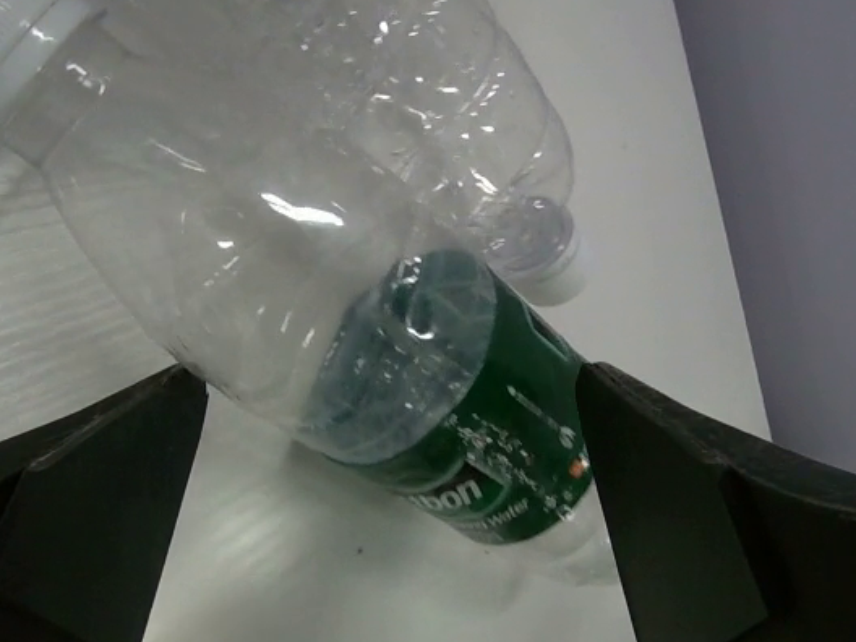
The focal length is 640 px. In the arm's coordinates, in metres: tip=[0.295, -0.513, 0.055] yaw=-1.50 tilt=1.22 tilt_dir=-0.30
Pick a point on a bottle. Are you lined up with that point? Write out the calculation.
Bottle: at (470, 385)
Spot straight below the gripper: (388, 374)
Error right in the image ≈ 0.006 m
Error up in the image ≈ -0.003 m
Image right, in the arm's axes = (cos(yaw), sin(yaw)) = (cos(-1.50), sin(-1.50)) = (0.071, -0.997)
Image up, in the arm's axes = (-sin(yaw), cos(yaw)) = (0.997, 0.071)
Move = error right · image right + error up · image up = 0.006 · (0.071, -0.997) + (-0.003) · (0.997, 0.071) = (-0.003, -0.006) m
New position = tip + move = (0.295, -0.513) + (-0.003, -0.006) = (0.292, -0.519) m
Length of the move = √((-0.003)² + (-0.006)²) = 0.007 m
Lined up (within 0.02 m)? 0.007 < 0.02, so yes
